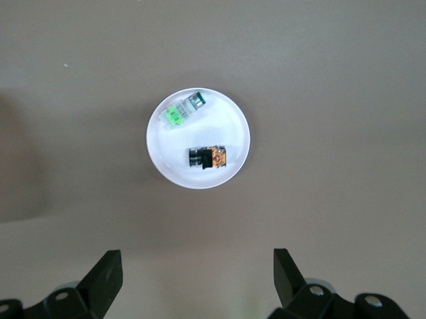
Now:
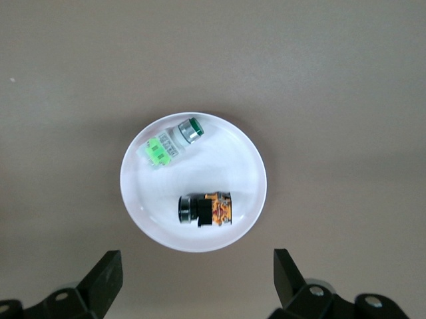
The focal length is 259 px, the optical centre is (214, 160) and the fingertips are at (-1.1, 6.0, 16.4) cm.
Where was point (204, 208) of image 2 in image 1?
[207, 155]
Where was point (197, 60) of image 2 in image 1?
[200, 51]
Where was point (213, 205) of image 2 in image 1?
[213, 153]
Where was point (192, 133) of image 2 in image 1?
[198, 103]
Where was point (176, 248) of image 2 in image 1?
[186, 186]
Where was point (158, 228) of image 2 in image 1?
[172, 172]
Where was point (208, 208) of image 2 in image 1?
[209, 155]
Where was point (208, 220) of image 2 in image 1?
[210, 164]
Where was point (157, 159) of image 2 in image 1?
[174, 121]
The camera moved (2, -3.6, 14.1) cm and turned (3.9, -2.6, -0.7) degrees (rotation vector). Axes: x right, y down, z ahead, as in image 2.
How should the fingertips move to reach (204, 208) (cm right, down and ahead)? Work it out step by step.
Match in image 1: (207, 155)
Lens distortion: small
With the camera's turn undone = (207, 155) rotated by (-3.9, 2.6, 0.7) degrees = (219, 173)
Shift in y = 173 − 208 = -35 px
Pixels from centre = 173 − 160 = 13 px
Depth = (focal length × move down − pixels from centre × move ahead) / shift = (259 × (-3.6) − 13 × 14.1) / (-35) = (-932.4 − 183.3) / (-35) = -1115.7 / (-35) = 31.9 cm
Right of the camera = (x − centre x) × depth / focal length = (204 − 214) × 31.9 / 259 = -1.2 cm
Down from the camera = (y − centre y) × depth / focal length = (208 − 160) × 31.9 / 259 = 5.9 cm
From the fingertips = (right, down, depth) − fingertips = (-1.2, 5.9, 31.9) − (-1.1, 6.0, 16.4) = (-0.1, -0.1, 15.5) cm
Is that point where the fingertips would close? no
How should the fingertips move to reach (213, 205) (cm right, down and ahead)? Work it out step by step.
Match in image 1: (213, 153)
Lens distortion: small
With the camera's turn undone = (213, 153) rotated by (-3.9, 2.6, 0.7) degrees = (225, 171)
Shift in y = 171 − 205 = -34 px
Pixels from centre = 171 − 160 = 11 px
Depth = (focal length × move down − pixels from centre × move ahead) / shift = (259 × (-3.6) − 11 × 14.1) / (-34) = (-932.4 − 155.1) / (-34) = -1087.5 / (-34) = 32.0 cm
Right of the camera = (x − centre x) × depth / focal length = (213 − 214) × 32.0 / 259 = -0.1 cm
Down from the camera = (y − centre y) × depth / focal length = (205 − 160) × 32.0 / 259 = 5.6 cm
From the fingertips = (right, down, depth) − fingertips = (-0.1, 5.6, 32.0) − (-1.1, 6.0, 16.4) = (1.0, -0.4, 15.6) cm
Is that point where the fingertips would close? no
